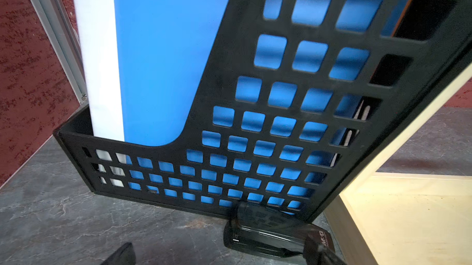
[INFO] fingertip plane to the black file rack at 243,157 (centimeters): 6.1
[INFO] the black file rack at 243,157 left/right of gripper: right
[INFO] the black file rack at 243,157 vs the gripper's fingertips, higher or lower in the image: higher
